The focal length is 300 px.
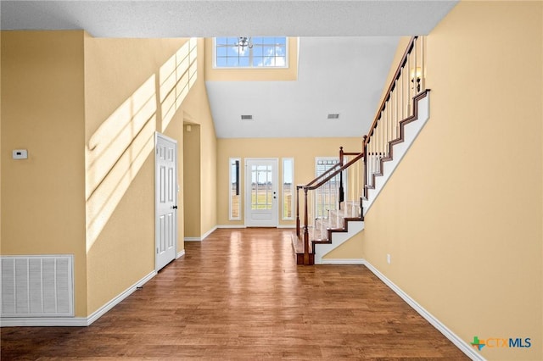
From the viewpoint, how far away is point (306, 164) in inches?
350

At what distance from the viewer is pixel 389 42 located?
621 cm

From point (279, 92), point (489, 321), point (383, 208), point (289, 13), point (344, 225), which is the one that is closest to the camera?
point (489, 321)

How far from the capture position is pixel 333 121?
822 centimetres

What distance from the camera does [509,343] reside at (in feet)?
6.30

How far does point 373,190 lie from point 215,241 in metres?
3.81

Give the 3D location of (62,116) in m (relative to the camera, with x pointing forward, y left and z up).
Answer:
(2.85, 1.95, 0.60)

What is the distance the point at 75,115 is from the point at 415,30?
3335 millimetres

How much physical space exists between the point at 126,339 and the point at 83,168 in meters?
1.58

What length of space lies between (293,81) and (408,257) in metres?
5.12

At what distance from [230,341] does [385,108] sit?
12.6 ft

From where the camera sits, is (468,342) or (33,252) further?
(33,252)

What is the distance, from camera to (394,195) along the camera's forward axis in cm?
372

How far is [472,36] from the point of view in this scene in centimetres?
230

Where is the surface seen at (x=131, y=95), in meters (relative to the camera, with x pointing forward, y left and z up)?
(3.66, 1.69, 1.03)

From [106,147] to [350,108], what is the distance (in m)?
6.09

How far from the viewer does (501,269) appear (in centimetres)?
199

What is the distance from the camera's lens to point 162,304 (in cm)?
332

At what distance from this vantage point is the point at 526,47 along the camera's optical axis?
1.79 metres

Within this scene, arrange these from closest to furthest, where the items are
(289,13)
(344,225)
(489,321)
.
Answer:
(489,321) < (289,13) < (344,225)

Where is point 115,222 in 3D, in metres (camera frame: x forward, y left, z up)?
(3.33, 1.70, -0.46)

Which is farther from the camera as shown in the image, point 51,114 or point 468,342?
point 51,114

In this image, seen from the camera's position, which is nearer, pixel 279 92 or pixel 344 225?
pixel 344 225
